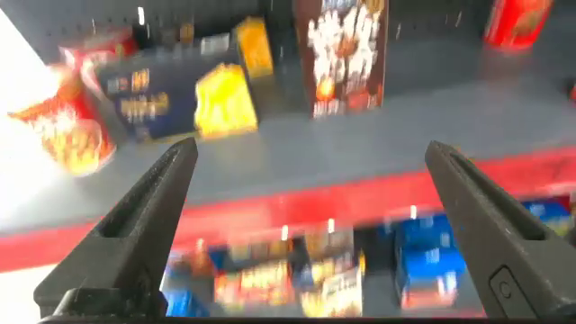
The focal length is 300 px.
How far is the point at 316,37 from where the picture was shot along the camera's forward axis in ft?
0.972

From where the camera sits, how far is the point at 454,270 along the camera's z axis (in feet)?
1.598

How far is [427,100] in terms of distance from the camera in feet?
1.171

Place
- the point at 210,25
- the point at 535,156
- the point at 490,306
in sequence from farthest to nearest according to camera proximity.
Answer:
the point at 210,25
the point at 535,156
the point at 490,306

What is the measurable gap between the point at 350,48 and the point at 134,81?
0.763 feet

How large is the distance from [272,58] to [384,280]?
0.467m

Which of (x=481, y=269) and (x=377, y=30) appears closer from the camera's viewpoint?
(x=481, y=269)

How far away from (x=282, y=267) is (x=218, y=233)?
0.313m

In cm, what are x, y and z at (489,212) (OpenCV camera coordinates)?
(5.6, 1.4, 8.1)

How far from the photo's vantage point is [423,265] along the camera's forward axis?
49.7cm

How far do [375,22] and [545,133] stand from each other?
202 millimetres

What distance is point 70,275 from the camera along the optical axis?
0.064 meters

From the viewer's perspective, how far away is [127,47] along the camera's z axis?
399 millimetres

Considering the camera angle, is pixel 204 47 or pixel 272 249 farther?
pixel 272 249

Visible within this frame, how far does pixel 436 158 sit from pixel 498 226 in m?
0.038

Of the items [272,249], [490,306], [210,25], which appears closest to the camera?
[490,306]

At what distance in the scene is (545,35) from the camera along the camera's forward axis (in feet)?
1.395

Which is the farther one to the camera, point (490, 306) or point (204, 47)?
point (204, 47)

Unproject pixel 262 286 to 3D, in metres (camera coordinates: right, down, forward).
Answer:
(-0.048, 0.234, 0.557)

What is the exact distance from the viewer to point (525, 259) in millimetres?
68

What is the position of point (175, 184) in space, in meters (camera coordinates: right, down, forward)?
(-0.037, 0.007, 0.098)

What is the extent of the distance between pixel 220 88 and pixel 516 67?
37.6 centimetres

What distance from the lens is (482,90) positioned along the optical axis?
0.356 meters
